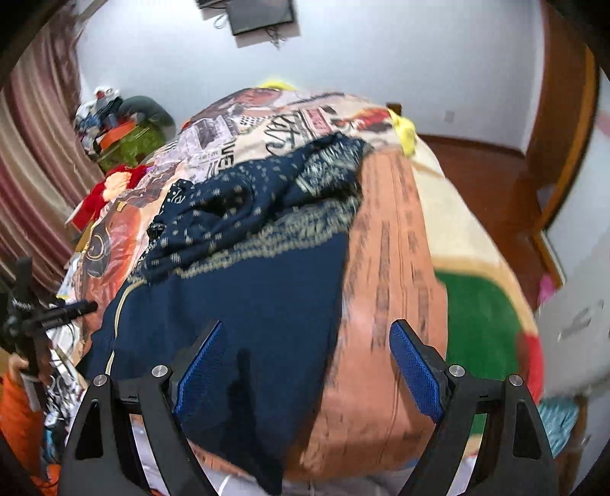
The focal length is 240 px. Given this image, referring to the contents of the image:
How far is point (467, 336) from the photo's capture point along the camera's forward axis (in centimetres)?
15.2

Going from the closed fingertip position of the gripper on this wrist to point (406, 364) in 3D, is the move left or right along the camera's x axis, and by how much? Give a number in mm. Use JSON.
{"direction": "right", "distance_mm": 42}

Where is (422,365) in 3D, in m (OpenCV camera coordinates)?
(0.044, 0.041, 0.075)

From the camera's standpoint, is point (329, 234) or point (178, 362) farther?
point (329, 234)

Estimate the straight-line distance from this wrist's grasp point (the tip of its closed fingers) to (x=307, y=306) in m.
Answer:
0.034

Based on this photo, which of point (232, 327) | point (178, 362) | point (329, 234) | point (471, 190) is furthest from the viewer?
point (471, 190)

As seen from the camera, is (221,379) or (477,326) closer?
(221,379)

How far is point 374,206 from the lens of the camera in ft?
0.942

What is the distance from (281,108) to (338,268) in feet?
2.361

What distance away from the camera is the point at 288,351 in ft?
0.461

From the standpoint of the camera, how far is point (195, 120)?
72.2 centimetres

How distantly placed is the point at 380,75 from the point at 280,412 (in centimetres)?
171.5

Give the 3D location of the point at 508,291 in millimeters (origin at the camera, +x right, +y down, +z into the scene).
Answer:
(220, 38, 185)

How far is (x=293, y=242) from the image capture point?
0.752ft

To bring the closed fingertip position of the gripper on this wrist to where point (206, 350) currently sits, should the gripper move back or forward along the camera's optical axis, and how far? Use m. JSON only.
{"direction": "back", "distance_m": 0.044}

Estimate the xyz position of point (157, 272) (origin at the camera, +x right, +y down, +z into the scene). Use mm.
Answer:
(-154, 16, 205)

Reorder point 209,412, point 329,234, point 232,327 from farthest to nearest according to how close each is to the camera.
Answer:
point 329,234
point 232,327
point 209,412

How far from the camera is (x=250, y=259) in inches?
8.23

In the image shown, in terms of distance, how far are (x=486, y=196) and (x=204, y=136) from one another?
1.452m

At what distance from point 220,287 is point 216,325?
87 mm

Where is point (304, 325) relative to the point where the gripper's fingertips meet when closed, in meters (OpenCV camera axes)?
(-0.003, 0.009, 0.023)

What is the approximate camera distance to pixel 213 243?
237mm

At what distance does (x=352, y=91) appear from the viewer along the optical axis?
127.0 centimetres

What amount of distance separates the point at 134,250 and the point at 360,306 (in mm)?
498

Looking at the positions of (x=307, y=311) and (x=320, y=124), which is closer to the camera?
(x=307, y=311)

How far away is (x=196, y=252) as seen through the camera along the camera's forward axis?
225 millimetres

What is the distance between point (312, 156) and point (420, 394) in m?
0.389
